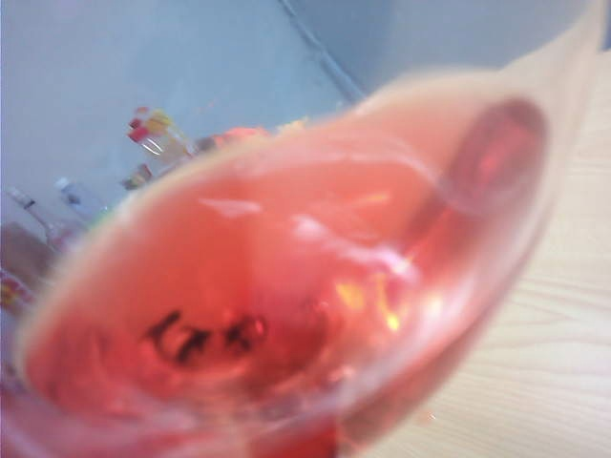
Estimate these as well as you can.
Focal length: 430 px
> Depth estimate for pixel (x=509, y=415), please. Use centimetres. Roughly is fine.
25
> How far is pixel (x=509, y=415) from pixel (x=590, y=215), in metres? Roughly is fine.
0.17
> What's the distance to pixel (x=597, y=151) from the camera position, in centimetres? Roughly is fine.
37
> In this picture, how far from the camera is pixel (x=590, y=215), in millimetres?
324
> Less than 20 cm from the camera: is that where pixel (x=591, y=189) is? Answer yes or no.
no
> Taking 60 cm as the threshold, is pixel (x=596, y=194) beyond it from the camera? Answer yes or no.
no
